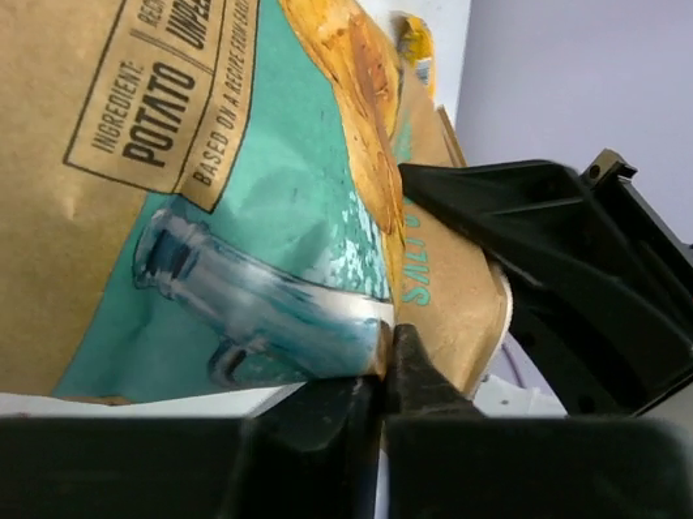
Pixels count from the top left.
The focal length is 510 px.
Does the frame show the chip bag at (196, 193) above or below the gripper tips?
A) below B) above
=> B)
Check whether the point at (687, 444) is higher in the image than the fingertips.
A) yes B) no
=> B)
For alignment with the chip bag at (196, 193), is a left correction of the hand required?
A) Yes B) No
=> A)
